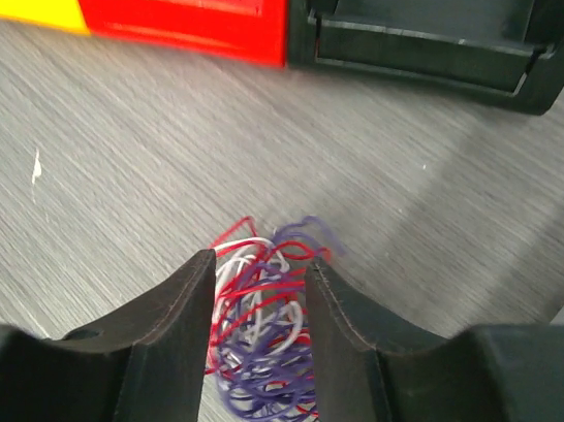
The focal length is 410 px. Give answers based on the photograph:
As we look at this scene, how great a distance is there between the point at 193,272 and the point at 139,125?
0.160 m

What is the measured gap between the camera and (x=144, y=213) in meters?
0.241

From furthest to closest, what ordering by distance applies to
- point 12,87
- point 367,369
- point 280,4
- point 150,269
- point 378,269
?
1. point 12,87
2. point 150,269
3. point 378,269
4. point 280,4
5. point 367,369

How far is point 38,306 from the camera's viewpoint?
24.8cm

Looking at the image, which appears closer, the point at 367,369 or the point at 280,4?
the point at 367,369

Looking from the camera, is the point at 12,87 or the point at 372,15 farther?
the point at 12,87

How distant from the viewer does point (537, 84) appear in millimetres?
170

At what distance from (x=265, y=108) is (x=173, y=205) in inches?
3.09

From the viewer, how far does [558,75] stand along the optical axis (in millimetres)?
165

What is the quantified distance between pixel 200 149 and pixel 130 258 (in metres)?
0.078

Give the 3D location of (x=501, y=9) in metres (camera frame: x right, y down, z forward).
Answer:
(0.112, -0.103, 0.209)

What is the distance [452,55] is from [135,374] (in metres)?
0.175

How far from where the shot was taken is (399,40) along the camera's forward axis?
0.179 meters

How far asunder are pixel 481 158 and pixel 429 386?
0.186 m

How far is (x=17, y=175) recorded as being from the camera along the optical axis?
0.862 feet

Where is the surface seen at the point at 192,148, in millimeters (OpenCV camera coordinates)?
(-53, -37, 239)

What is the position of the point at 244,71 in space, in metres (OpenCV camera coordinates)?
(-0.022, -0.082, 0.238)

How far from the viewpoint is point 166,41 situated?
0.722ft

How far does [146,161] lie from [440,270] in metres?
0.178

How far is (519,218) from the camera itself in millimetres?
200

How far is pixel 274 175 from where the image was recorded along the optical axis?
0.746ft

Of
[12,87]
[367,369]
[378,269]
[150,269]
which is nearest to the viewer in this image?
[367,369]
